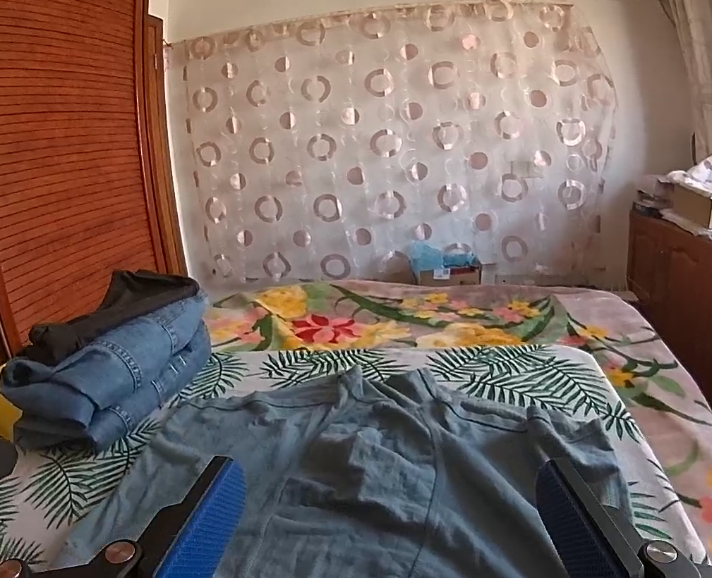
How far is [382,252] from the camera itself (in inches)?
84.20

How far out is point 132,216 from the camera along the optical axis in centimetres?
130.1

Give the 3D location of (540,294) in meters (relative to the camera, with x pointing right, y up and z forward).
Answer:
(0.611, -0.006, 1.378)

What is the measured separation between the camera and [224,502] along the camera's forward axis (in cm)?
9.6

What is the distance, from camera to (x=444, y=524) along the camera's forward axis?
0.681ft

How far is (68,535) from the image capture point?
8.33 inches

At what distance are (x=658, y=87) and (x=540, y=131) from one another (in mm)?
692

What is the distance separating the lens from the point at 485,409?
316 millimetres

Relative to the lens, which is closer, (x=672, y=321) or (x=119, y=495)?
(x=119, y=495)

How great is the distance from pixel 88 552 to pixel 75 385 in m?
0.14

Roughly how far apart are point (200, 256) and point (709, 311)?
2.46 meters

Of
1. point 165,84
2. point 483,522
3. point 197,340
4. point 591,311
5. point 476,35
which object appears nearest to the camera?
point 483,522

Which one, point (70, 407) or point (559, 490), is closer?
point (559, 490)

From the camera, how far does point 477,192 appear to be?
1961mm

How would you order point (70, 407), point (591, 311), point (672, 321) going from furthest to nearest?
point (672, 321) > point (591, 311) > point (70, 407)

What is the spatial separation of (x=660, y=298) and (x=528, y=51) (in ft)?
4.21

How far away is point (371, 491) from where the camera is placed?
23.7cm

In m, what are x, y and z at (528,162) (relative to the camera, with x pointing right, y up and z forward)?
(0.772, 0.603, 1.865)

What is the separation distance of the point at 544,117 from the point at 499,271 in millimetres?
776

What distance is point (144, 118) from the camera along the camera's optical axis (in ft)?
4.40

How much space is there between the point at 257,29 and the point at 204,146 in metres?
0.70

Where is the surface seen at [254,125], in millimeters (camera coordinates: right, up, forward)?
(-525, 849, 2126)

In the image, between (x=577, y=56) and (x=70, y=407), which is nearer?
(x=70, y=407)
